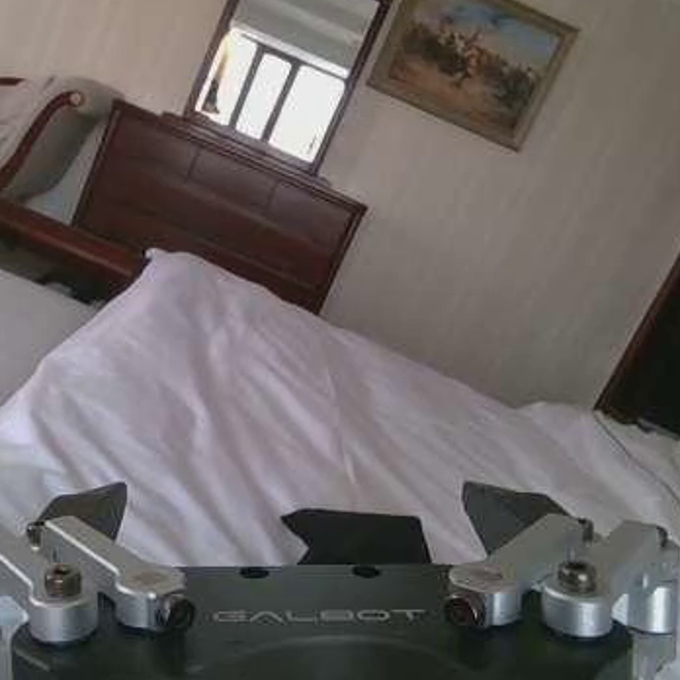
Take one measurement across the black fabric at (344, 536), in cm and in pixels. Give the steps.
Actual span ~ 12.1 cm
Edge pixels: (297, 536), (423, 536)
Span in pixels = 423 - 297 = 126 px
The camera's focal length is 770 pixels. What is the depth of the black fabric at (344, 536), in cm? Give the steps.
Depth = focal length * actual span / span in pixels = 770 * 12.1 / 126 = 73.9 cm
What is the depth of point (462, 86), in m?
3.59
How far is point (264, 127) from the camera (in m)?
3.64
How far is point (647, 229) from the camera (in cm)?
371.4
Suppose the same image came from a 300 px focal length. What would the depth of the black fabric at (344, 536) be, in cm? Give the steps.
Depth = focal length * actual span / span in pixels = 300 * 12.1 / 126 = 28.8 cm
